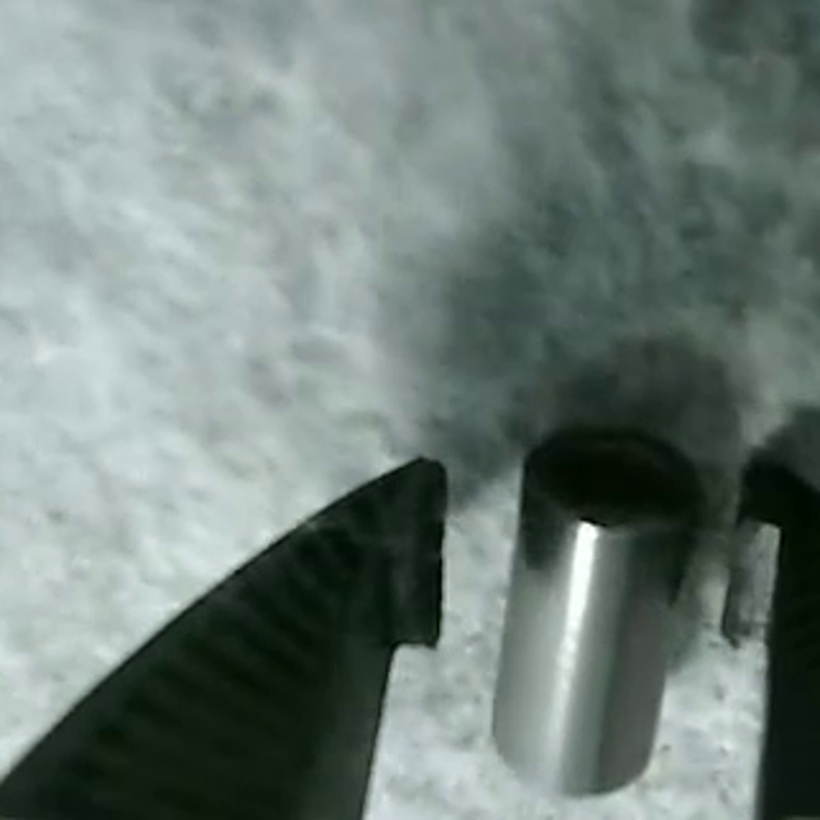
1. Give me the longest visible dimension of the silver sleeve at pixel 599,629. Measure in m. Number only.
0.037
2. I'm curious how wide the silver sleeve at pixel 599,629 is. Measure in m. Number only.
0.017
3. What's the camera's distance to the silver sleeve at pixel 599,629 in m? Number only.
0.112
